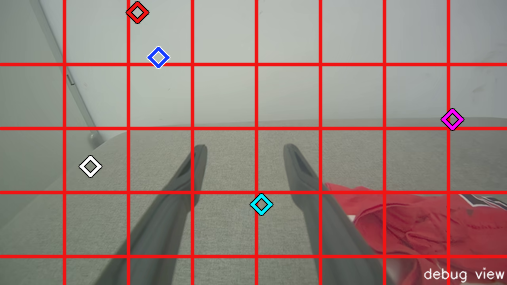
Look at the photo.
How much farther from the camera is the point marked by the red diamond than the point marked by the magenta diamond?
About 10.9cm.
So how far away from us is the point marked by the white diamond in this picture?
About 37.2cm.
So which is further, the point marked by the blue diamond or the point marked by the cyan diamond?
The point marked by the blue diamond.
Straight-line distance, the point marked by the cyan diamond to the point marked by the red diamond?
About 64.9cm.
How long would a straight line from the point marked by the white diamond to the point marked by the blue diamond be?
About 39.9cm.
